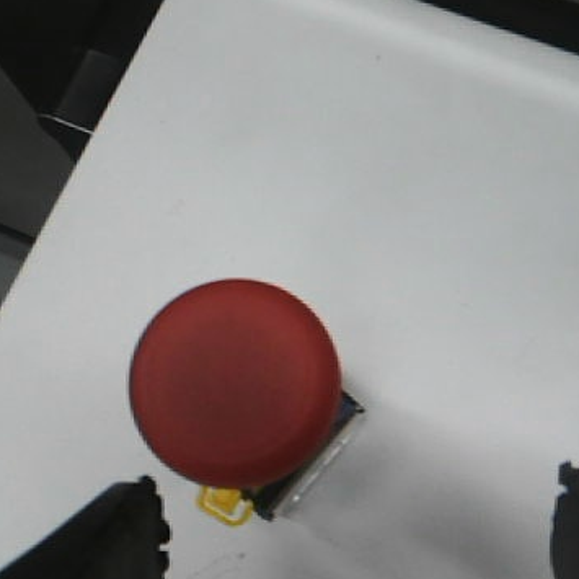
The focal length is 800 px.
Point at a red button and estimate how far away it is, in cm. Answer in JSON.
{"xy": [234, 384], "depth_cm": 14.2}
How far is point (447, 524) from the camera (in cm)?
20.8
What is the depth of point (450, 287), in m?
0.224
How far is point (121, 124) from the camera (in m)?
0.239
